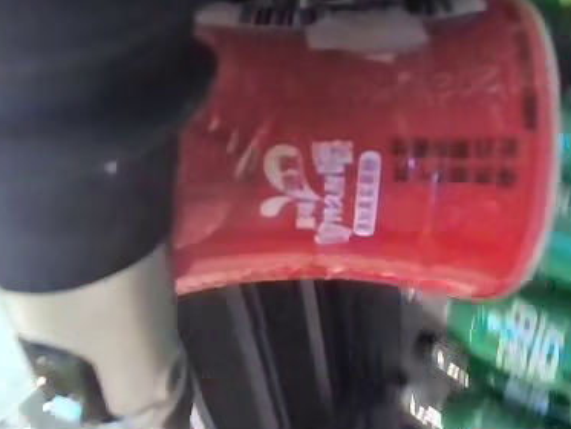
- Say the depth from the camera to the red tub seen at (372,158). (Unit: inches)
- 4.0 inches
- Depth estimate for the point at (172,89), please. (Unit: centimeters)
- 5.9 centimeters
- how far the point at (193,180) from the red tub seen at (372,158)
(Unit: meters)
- 0.038 meters
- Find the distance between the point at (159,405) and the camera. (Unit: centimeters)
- 9.2 centimeters
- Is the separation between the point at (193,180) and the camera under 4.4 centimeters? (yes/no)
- no
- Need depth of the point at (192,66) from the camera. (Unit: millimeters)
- 61 millimeters
